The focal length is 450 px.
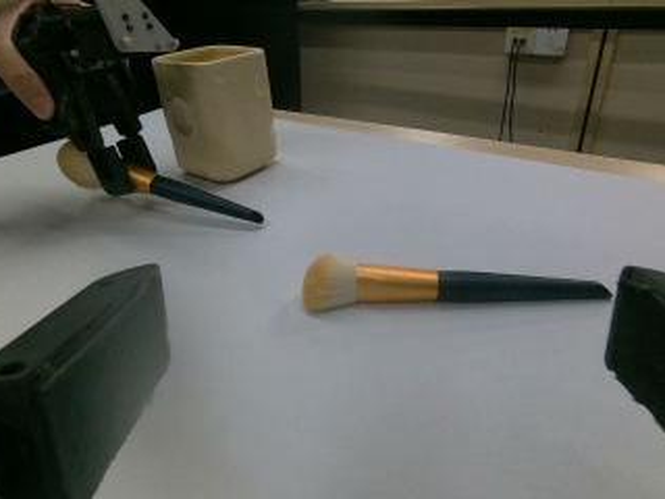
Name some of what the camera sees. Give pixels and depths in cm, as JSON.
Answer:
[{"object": "cup", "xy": [217, 111], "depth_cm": 38.5}]

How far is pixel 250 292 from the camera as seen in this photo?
0.912 ft

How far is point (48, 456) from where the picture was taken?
2.27 inches

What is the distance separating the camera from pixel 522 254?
0.291 m

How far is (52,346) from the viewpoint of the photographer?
0.061 metres

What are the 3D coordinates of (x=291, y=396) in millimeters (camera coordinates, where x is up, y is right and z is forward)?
(-67, -18, 207)

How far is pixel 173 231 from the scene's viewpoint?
351mm

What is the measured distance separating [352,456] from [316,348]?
64mm

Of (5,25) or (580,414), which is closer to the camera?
(580,414)

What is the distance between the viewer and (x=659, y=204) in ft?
1.097

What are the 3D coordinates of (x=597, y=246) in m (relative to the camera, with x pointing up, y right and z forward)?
(0.002, 0.175, 0.292)

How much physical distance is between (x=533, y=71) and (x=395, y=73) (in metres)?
0.453

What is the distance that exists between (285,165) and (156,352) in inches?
15.15

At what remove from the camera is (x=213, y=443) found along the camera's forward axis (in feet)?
0.622

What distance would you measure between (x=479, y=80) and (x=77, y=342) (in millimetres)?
1562

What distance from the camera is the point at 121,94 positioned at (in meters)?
0.368

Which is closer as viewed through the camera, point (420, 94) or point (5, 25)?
point (5, 25)

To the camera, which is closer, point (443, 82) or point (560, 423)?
point (560, 423)
